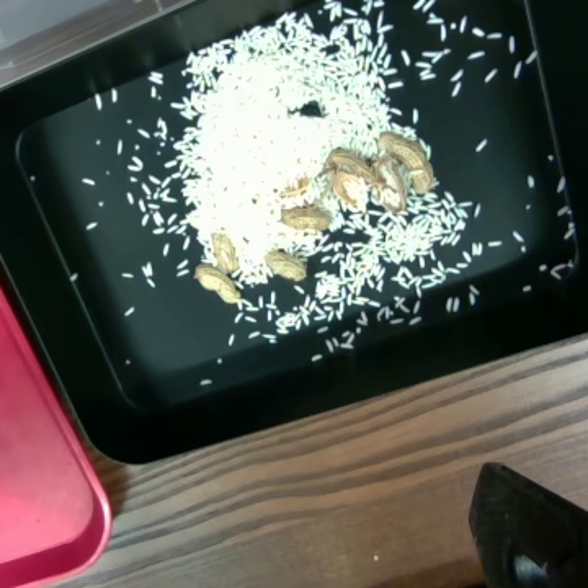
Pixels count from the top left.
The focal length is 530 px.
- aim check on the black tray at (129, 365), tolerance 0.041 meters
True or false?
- false
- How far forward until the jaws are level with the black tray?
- roughly 0.177 meters
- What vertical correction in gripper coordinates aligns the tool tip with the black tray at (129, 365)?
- down: 0.087 meters
